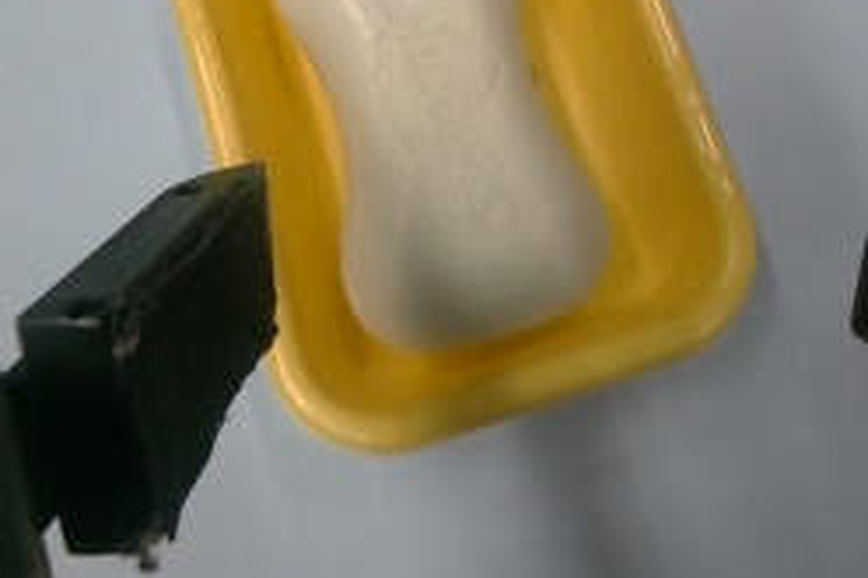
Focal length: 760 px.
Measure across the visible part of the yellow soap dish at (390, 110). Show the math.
Real span ≈ 9.2 cm
Edges: (218, 159), (676, 31)
Apparent span = sqrt((676 - 218)^2 + (159 - 31)^2) = 476 px
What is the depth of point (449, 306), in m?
0.14
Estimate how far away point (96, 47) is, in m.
0.18
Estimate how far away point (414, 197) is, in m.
0.14
